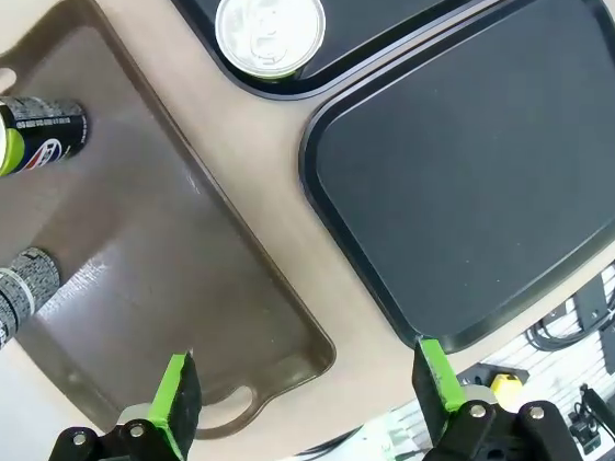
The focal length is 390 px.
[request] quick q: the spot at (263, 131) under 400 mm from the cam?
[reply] yes
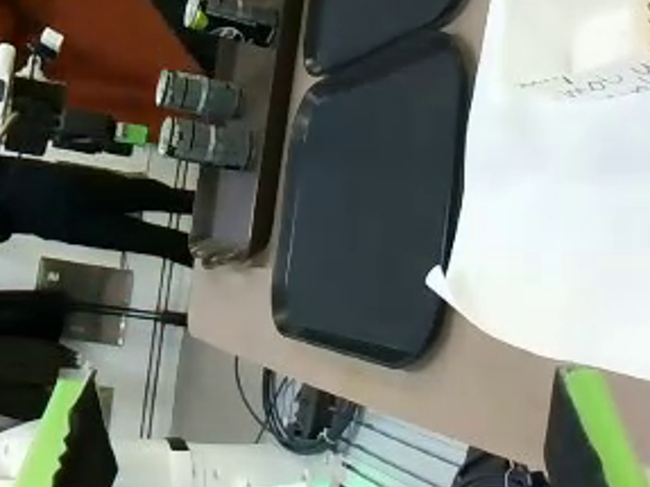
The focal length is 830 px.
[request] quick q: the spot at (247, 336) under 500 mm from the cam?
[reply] no
